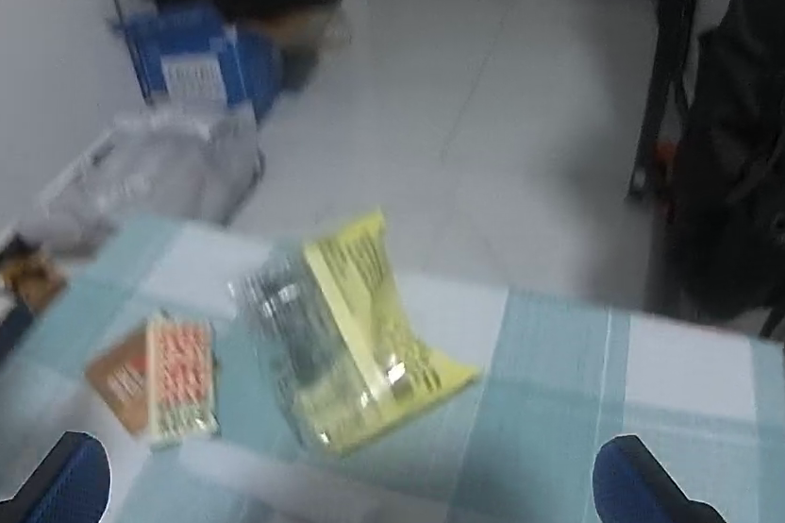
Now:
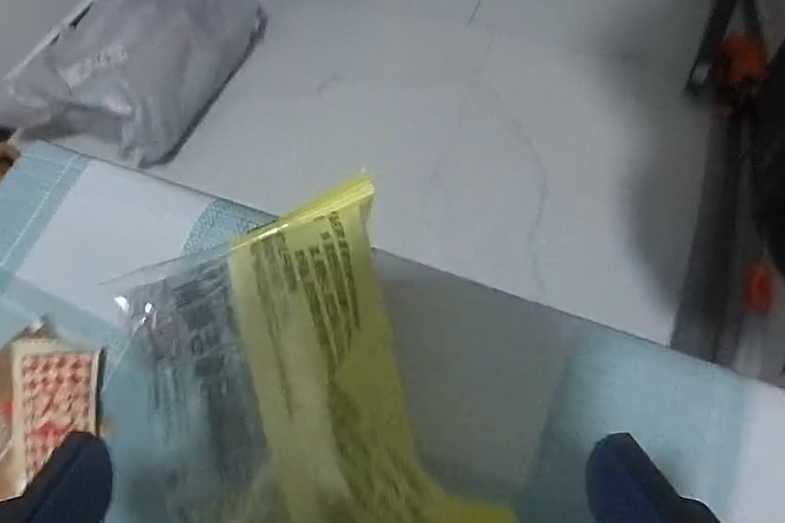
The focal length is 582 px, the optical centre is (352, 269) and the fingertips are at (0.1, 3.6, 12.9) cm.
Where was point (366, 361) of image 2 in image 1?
[389, 293]
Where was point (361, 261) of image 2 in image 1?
[382, 251]
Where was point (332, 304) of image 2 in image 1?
[369, 267]
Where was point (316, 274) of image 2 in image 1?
[358, 254]
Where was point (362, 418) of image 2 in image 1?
[389, 322]
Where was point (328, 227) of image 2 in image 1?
[362, 233]
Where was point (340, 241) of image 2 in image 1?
[369, 240]
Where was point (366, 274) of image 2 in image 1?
[385, 256]
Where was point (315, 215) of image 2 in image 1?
[353, 228]
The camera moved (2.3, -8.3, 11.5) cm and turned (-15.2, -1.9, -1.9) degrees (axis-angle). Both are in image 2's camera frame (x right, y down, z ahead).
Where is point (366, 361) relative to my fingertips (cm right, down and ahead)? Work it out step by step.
Match in image 1: (389, 293)
Lens distortion: small
Corrected for the turn = (389, 293) rotated by (15.2, 1.9, 1.9) degrees = (411, 138)
Parallax in y = 138 - 361 = -223 px
Pixels from centre = 138 - 269 = -131 px
Depth = (focal length · move down - pixels from centre · move ahead) / parallax = (582 · (-8.3) - (-131) · 11.5) / (-223) = (-4830.6 - (-1506.5)) / (-223) = -3324.1 / (-223) = 14.9 cm
Right of the camera = (x - centre x) · depth / focal length = (366 - 352) · 14.9 / 582 = 0.4 cm
Down from the camera = (y - centre y) · depth / focal length = (361 - 269) · 14.9 / 582 = 2.4 cm
Offset = (right, down, depth) - fingertips = (0.4, 2.4, 14.9) - (0.1, 3.6, 12.9) = (0.3, -1.2, 2.0) cm
Between the fingers? no
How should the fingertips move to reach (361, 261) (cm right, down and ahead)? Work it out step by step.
Match in image 1: (382, 251)
Lens distortion: small
Corrected for the turn = (382, 251) rotated by (15.2, 1.9, 1.9) degrees = (407, 93)
Parallax in y = 93 - 261 = -168 px
Pixels from centre = 93 - 269 = -176 px
Depth = (focal length · move down - pixels from centre · move ahead) / parallax = (582 · (-8.3) - (-176) · 11.5) / (-168) = (-4830.6 - (-2024)) / (-168) = -2806.6 / (-168) = 16.7 cm
Right of the camera = (x - centre x) · depth / focal length = (361 - 352) · 16.7 / 582 = 0.3 cm
Down from the camera = (y - centre y) · depth / focal length = (261 - 269) · 16.7 / 582 = -0.2 cm
Offset = (right, down, depth) - fingertips = (0.3, -0.2, 16.7) - (0.1, 3.6, 12.9) = (0.2, -3.8, 3.8) cm
Between the fingers? no
